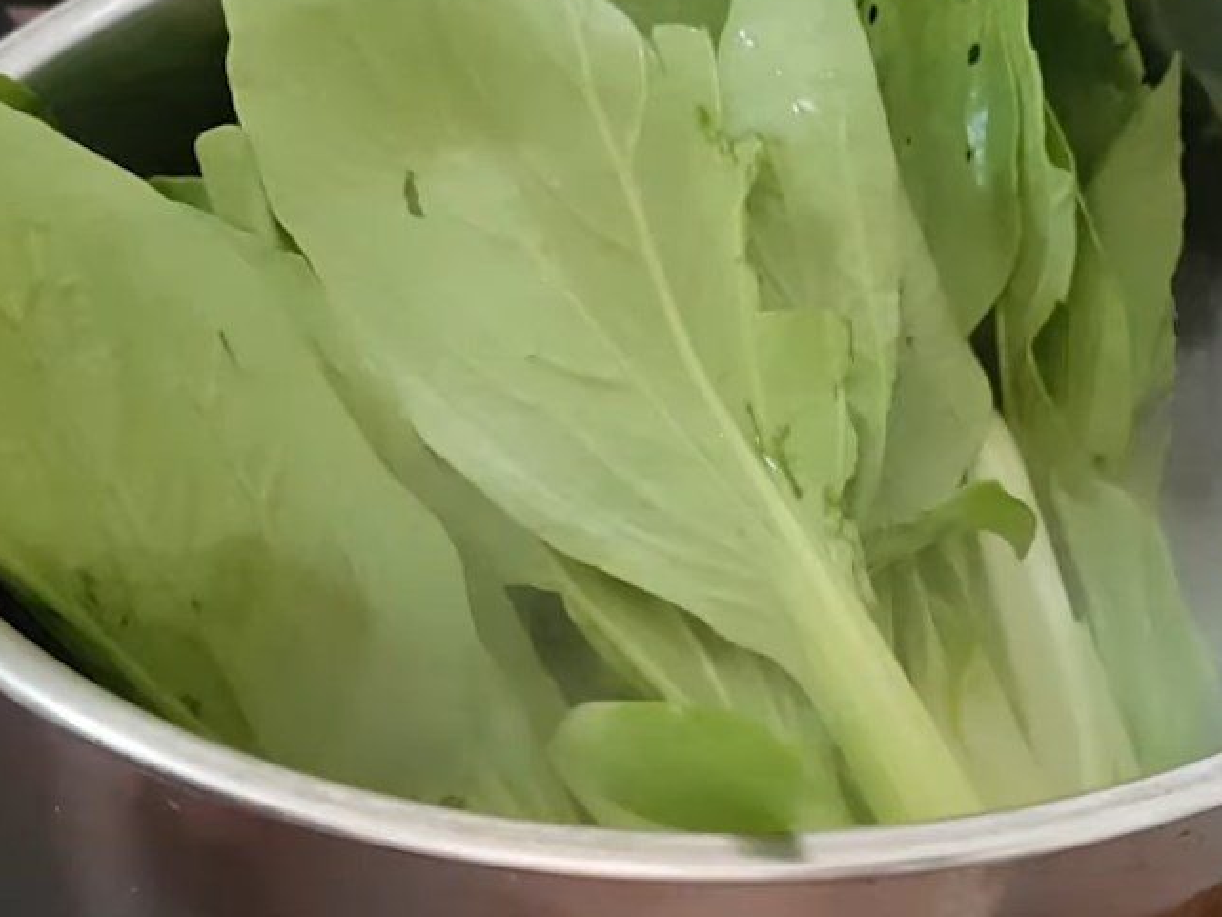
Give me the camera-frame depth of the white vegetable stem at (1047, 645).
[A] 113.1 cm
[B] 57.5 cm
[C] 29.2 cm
B
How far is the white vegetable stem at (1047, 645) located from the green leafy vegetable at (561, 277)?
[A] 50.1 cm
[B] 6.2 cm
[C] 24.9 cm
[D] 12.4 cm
D
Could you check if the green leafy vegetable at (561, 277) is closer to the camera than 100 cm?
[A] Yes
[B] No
A
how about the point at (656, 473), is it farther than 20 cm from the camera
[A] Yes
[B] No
A
